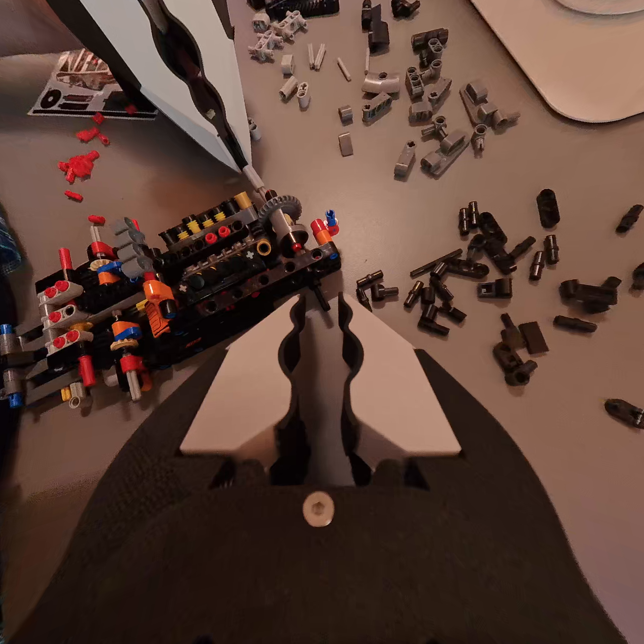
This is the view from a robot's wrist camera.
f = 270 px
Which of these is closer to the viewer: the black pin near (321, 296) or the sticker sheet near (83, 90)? the black pin
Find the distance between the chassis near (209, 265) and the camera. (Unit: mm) approximately 146 mm
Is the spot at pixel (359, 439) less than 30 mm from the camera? no
